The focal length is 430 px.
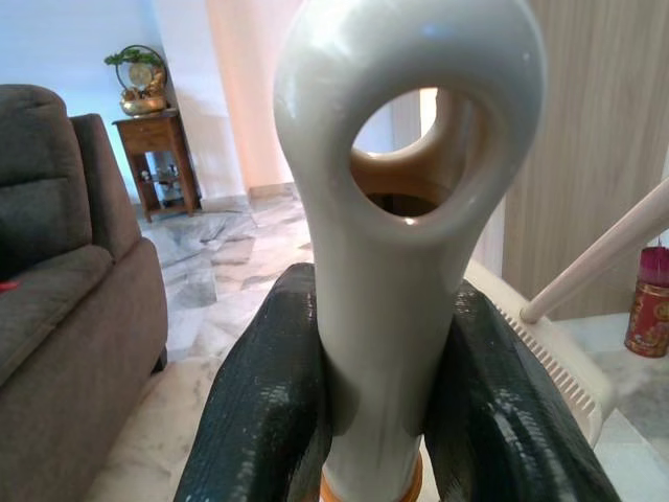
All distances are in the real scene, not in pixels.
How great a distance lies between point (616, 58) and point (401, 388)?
50.22 inches

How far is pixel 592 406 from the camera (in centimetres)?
39.4

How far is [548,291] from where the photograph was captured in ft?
1.40

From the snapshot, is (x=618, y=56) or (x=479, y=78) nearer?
(x=479, y=78)

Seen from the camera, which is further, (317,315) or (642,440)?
(642,440)

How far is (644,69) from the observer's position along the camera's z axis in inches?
41.27

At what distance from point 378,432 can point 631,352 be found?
1405mm

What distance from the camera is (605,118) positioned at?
1.09 m

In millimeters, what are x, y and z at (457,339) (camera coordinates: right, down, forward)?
(19, 15, 68)

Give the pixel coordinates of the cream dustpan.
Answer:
[545, 356]

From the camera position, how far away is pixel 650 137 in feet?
3.67

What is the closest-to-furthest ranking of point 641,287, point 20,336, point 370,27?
point 370,27 → point 20,336 → point 641,287

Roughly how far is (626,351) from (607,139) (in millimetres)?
594

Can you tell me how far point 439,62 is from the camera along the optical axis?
63mm

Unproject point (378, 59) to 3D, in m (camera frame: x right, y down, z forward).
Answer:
(0.006, -0.027, 0.062)

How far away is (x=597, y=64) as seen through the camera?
40.94 inches

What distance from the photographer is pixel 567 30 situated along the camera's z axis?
1.01m

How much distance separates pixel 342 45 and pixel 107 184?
3.837 ft
